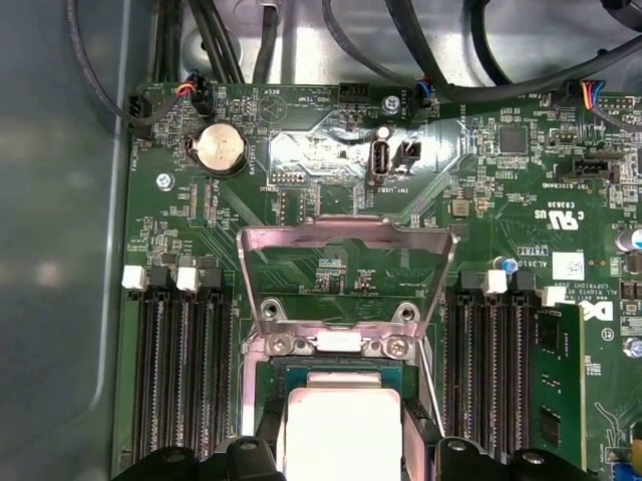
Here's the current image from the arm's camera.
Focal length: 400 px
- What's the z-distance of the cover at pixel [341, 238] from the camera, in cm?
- 16.5cm
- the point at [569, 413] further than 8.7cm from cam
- Yes
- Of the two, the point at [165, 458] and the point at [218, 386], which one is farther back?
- The point at [218, 386]
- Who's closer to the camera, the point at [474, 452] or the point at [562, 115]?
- The point at [474, 452]
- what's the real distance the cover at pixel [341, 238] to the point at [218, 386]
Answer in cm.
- 7.8cm
